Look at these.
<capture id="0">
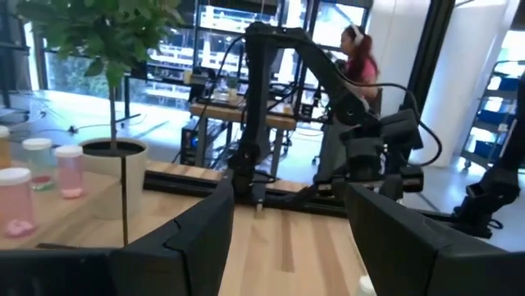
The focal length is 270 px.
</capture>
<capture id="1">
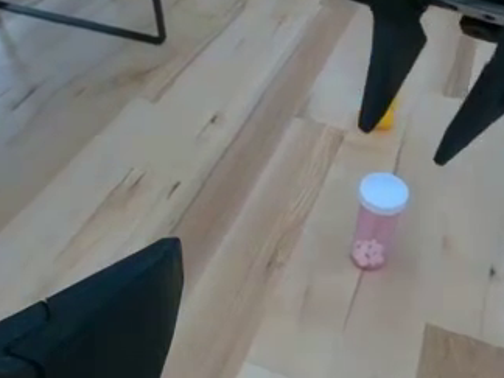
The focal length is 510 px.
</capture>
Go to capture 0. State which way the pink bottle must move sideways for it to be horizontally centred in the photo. Right
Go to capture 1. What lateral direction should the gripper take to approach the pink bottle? Right
